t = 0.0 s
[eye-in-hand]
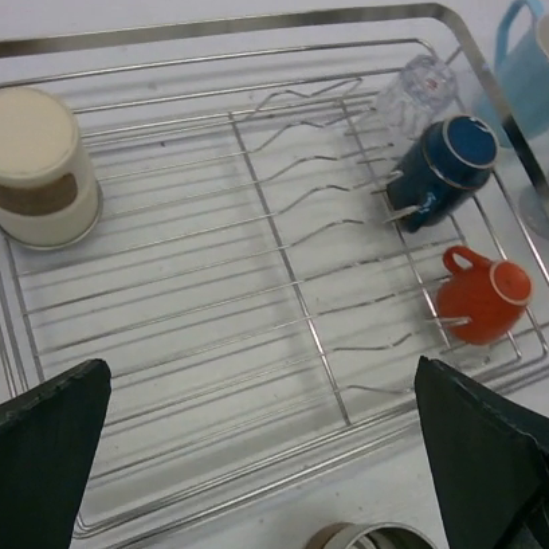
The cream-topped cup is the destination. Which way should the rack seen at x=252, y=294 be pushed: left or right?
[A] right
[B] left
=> B
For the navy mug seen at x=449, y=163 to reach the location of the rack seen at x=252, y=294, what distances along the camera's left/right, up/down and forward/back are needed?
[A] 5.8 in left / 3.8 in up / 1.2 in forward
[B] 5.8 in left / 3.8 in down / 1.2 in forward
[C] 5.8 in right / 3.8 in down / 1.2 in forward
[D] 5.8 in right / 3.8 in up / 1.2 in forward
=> B
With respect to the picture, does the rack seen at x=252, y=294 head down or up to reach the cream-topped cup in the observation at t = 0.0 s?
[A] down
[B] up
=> B
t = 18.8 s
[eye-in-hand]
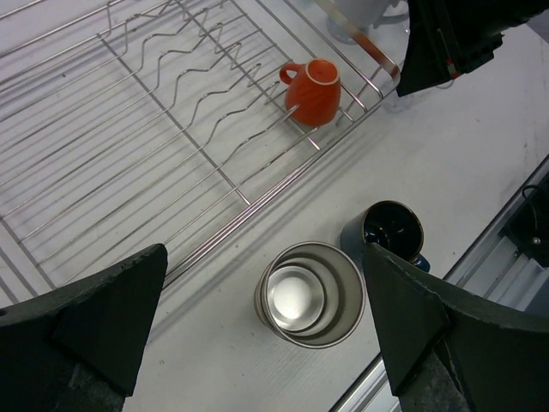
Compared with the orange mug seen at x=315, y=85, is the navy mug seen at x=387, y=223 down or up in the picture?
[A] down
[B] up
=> A
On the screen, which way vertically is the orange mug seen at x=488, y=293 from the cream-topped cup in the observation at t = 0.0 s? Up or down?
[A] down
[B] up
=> A
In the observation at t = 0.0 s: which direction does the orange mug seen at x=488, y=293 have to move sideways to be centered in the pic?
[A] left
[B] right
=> A
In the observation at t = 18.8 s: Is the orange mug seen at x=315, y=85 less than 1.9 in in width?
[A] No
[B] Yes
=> A
